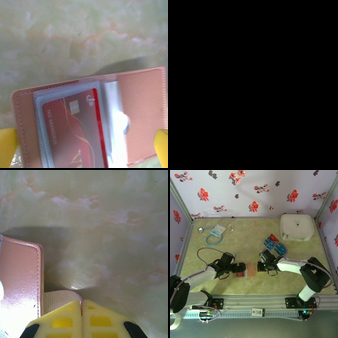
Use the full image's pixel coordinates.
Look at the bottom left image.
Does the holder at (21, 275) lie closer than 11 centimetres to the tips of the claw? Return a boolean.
True
